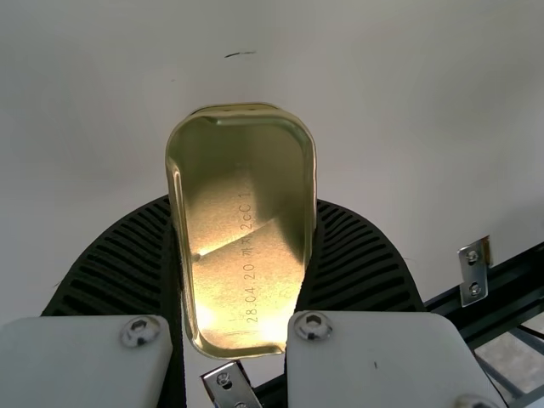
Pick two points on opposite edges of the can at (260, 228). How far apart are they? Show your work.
True size ~ 4.5 cm
Opposite edges: (178, 236), (315, 224)
Apparent size = sqrt((315 - 178)**2 + (236 - 224)**2) = 138 px
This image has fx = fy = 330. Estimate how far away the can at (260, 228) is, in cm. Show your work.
Distance = focal length * true size / apparent size = 330 * 4.5 / 138 = 10.8 cm
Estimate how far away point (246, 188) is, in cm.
10.7
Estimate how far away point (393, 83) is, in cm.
28.5
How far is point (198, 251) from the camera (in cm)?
11.1
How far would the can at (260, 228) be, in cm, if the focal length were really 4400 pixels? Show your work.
Distance = focal length * true size / apparent size = 4400 * 4.5 / 138 = 143.5 cm
